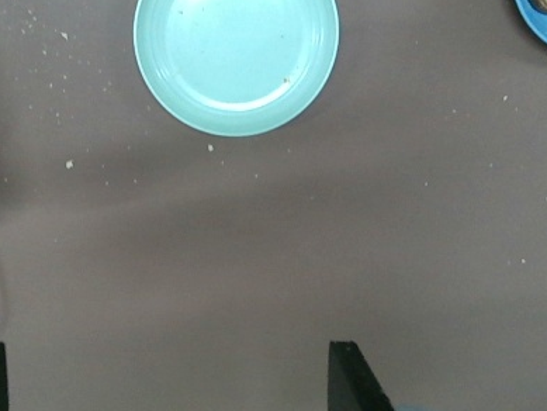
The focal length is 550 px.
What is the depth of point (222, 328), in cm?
63.1
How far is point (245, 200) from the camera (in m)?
0.592
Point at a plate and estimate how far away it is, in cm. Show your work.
Pixel: (235, 17)
Edges: (134, 31), (338, 31)
Apparent size = 338 - 134 = 204 px
Actual size ≈ 19.8 cm
Distance from the camera = focal length · actual size / apparent size = 550 · 19.8 / 204 = 53.4 cm
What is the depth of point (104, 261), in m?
0.609
